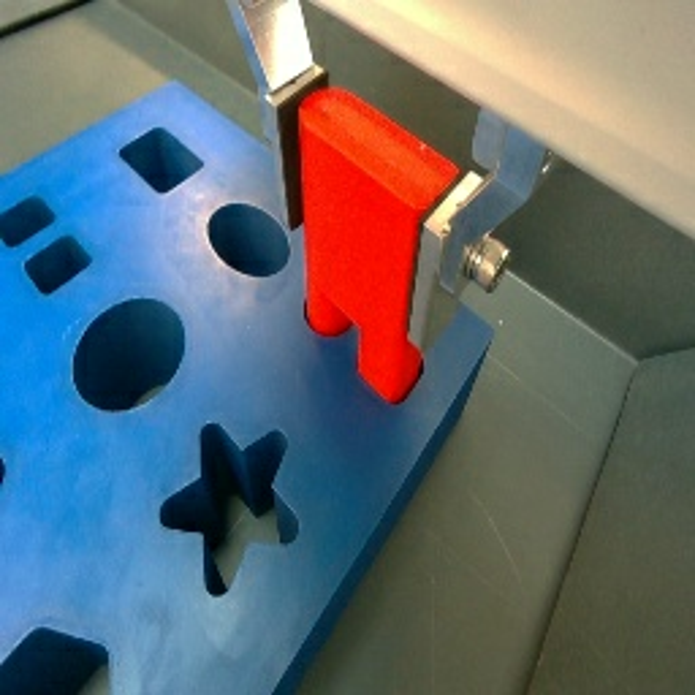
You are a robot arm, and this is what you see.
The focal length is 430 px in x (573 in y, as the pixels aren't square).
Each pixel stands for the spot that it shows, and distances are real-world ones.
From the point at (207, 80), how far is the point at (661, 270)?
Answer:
14 in
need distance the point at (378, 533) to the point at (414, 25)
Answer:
5 in
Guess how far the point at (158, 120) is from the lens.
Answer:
10 in
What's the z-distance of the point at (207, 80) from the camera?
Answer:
15 in
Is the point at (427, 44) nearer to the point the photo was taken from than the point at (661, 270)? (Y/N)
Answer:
Y
